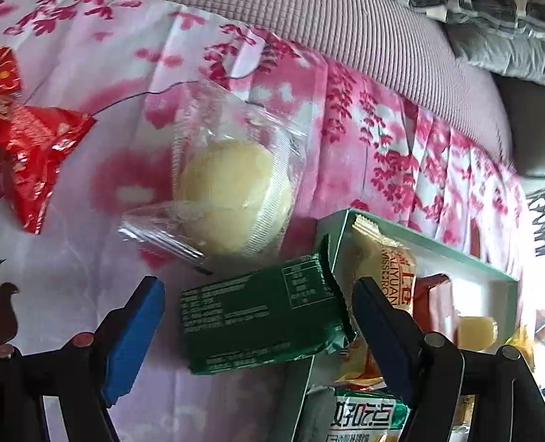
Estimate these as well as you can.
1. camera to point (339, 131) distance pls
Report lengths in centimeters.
20.8 centimeters
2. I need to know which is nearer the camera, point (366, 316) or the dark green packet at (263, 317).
Point (366, 316)
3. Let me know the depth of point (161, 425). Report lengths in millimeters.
121 millimeters
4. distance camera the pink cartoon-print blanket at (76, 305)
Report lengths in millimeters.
118 millimeters
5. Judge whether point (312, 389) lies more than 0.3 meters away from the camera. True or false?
False
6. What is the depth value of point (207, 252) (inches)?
5.2 inches
